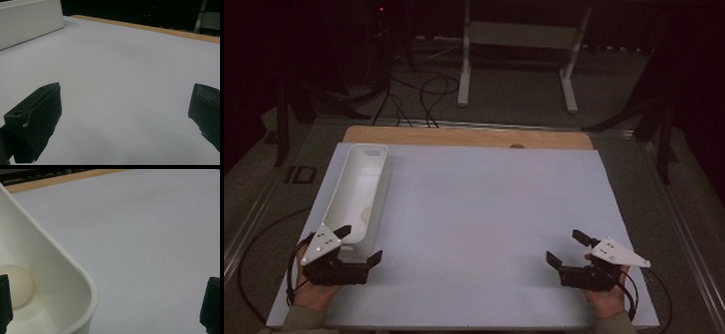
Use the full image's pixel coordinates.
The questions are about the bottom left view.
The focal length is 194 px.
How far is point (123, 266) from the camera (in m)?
0.243
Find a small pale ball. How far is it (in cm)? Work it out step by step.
Location: (16, 284)
Edges: (5, 265), (28, 301)
Span in the image = sqrt((28 - 5)^2 + (301 - 265)^2) = 43 px
Physical span: about 4.1 cm
Distance from the camera = focal length * physical span / span in the image = 194 * 4.1 / 43 = 18.5 cm
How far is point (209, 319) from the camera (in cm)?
8.2
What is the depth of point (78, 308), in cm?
11.7
